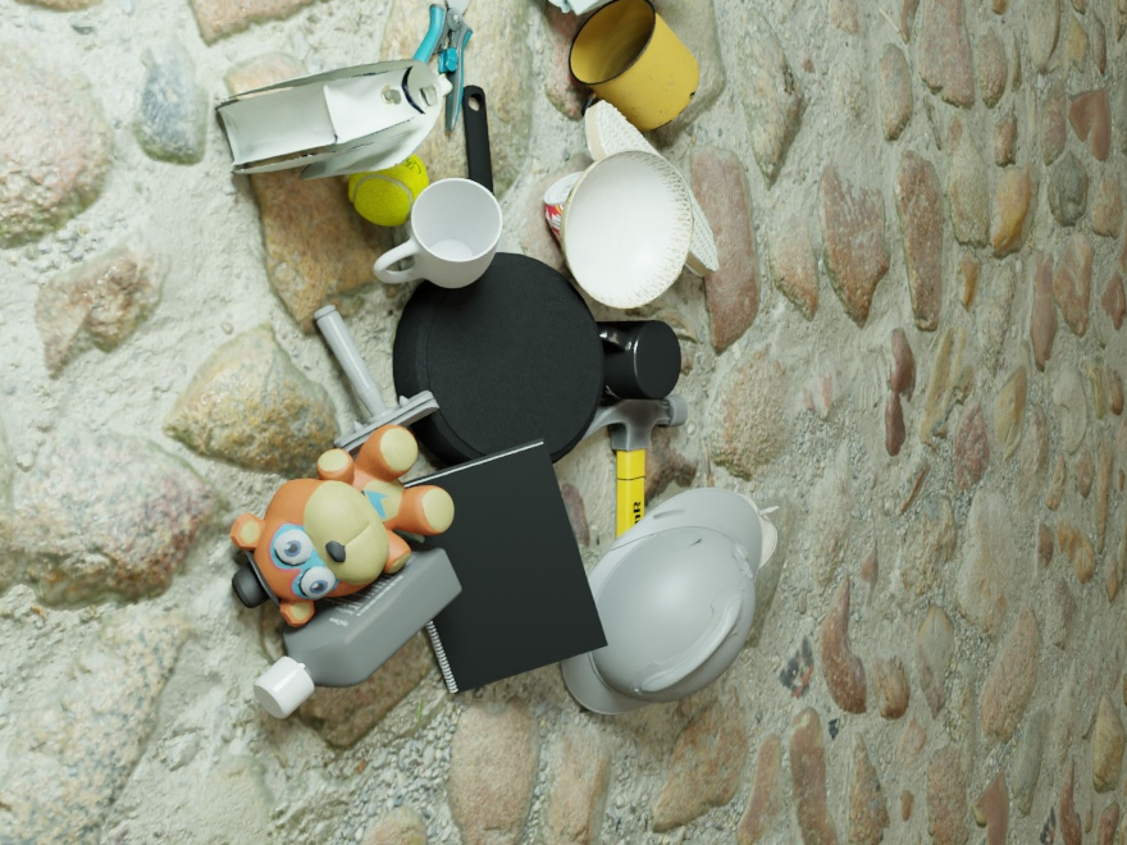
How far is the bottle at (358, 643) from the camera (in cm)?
93.0
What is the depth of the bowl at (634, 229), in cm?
107.9
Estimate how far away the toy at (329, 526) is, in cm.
90.9
